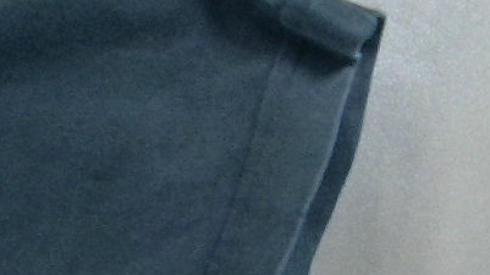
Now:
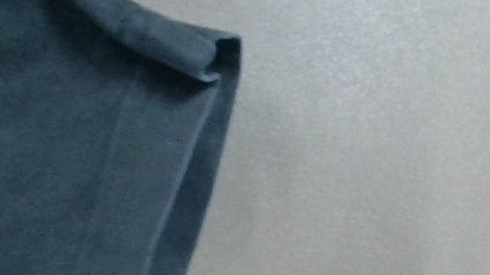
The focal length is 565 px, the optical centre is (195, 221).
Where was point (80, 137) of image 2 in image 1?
[227, 108]
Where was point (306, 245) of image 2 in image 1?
[425, 226]
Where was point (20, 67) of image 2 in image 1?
[172, 39]
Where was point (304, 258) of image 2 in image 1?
[423, 239]
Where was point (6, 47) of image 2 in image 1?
[161, 18]
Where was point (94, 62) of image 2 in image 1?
[243, 38]
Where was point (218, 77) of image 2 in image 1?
[359, 56]
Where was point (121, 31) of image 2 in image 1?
[278, 5]
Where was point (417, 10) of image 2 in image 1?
out of view
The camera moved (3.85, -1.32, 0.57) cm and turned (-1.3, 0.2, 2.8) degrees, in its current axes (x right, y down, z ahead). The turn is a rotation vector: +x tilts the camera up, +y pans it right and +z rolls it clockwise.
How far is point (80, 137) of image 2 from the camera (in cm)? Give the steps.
In image 1: (227, 108)
Lens distortion: small
Corrected for the turn = (227, 108) rotated by (1.3, -0.2, -2.8) degrees = (219, 93)
Parallax in x = 219 - 80 = 139 px
Pixels from centre = 219 - 195 = 24 px
Depth = (focal length * move right - pixels from centre * move ahead) / parallax = (565 * 3.85 - 24 * 0.57) / 139 = (2175.25 - 13.68) / 139 = 2161.57 / 139 = 15.6 cm
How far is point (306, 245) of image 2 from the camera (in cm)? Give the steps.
In image 1: (425, 226)
Lens distortion: small
Corrected for the turn = (425, 226) rotated by (1.3, -0.2, -2.8) degrees = (422, 202)
Parallax in x = 422 - 306 = 116 px
Pixels from centre = 422 - 195 = 227 px
Depth = (focal length * move right - pixels from centre * move ahead) / parallax = (565 * 3.85 - 227 * 0.57) / 116 = (2175.25 - 129.39) / 116 = 2045.86 / 116 = 17.6 cm
